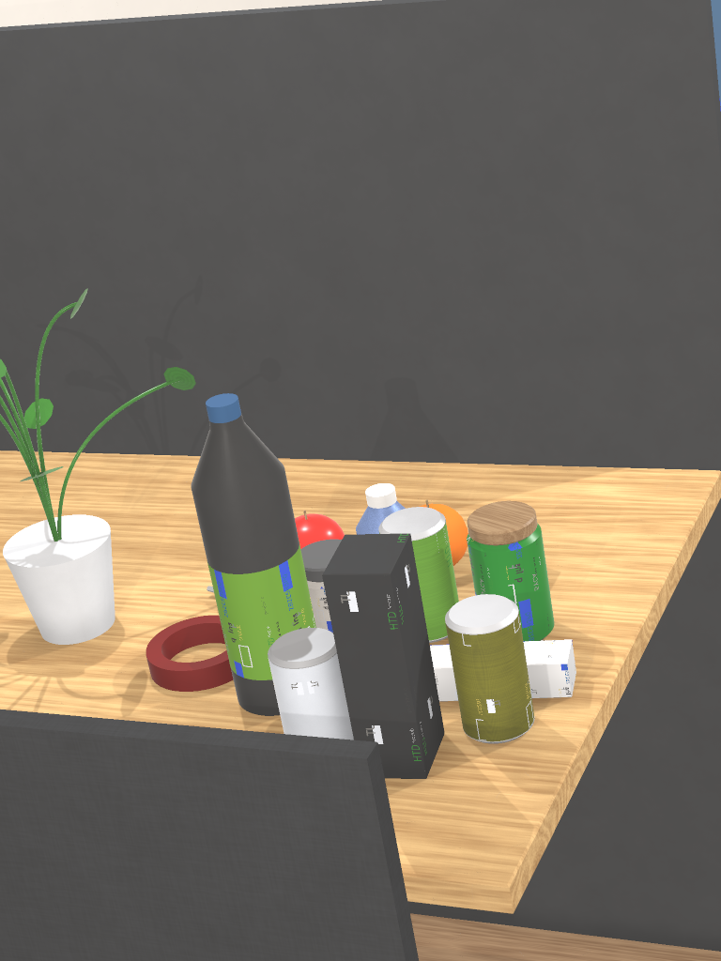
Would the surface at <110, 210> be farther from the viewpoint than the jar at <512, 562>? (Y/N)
Y

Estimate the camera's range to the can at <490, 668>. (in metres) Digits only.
1.83

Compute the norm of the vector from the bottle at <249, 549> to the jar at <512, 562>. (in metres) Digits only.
0.26

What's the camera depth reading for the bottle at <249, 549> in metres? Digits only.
1.89

